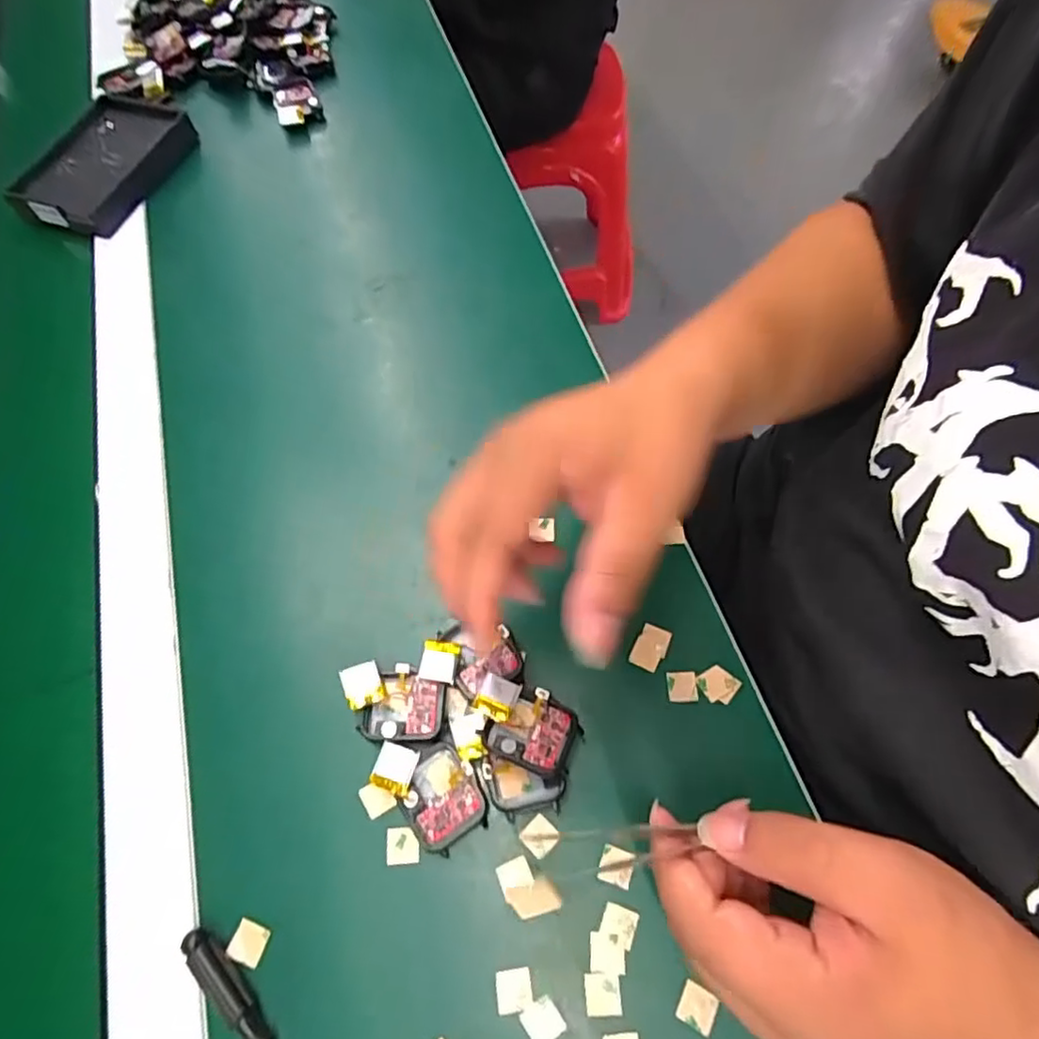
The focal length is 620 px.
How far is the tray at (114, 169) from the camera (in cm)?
52.2
